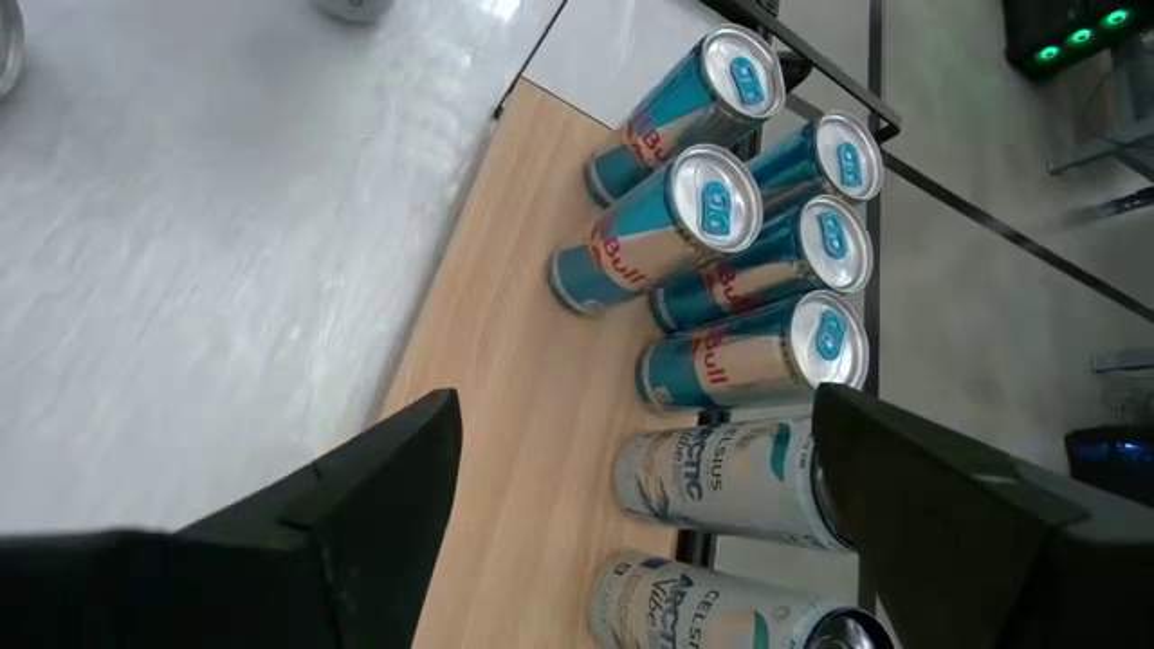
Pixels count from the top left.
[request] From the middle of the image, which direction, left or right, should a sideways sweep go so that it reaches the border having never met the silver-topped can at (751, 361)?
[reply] Left.
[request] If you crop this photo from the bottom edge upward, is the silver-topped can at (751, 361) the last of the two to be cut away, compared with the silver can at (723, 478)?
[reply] Yes.
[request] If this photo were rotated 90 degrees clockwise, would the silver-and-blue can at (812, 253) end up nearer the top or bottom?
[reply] Bottom.
